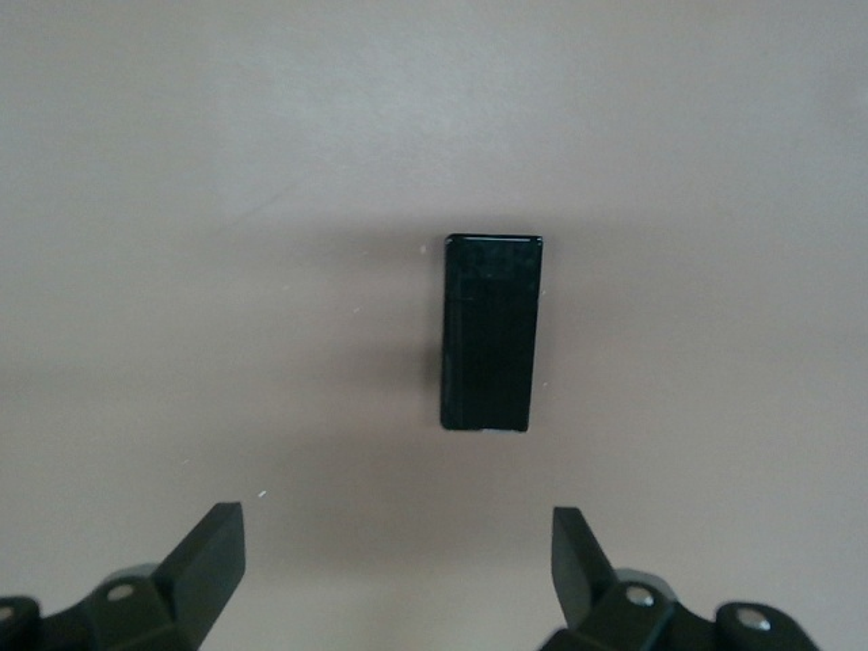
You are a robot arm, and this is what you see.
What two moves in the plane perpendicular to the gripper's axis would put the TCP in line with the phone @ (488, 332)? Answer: 5.2cm to the right; 2.8cm up
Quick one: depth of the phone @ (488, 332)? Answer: 39.8cm
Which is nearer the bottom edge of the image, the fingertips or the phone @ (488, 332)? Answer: the fingertips
